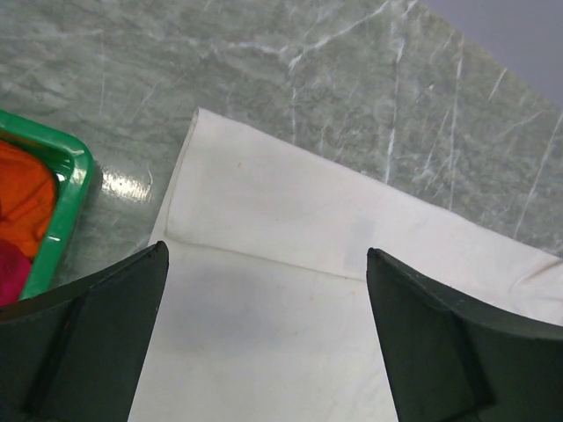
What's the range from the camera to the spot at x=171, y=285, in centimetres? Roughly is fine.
It's about 30 centimetres away.
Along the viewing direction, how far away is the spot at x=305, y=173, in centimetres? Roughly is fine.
It's 35 centimetres away.
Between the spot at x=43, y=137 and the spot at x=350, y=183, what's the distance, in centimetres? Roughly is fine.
Best guess: 27 centimetres.
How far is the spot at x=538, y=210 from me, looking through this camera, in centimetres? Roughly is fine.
It's roughly 51 centimetres from the lens.
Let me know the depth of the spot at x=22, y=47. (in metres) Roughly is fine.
I'd estimate 0.25 metres.
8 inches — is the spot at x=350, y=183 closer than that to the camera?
No.
